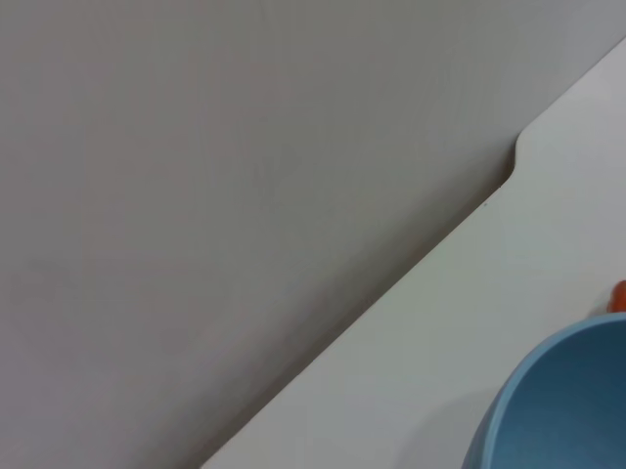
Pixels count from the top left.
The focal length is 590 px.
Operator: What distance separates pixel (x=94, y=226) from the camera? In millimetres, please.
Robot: 249
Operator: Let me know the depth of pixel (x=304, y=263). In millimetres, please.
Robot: 356
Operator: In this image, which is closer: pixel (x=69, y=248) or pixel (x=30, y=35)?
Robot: pixel (x=30, y=35)
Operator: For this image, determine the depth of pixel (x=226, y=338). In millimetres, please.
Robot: 338
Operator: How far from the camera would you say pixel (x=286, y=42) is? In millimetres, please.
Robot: 274
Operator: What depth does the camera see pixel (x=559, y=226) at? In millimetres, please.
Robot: 394
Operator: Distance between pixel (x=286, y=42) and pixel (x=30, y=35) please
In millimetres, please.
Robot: 112
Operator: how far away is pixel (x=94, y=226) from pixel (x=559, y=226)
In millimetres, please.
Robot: 293
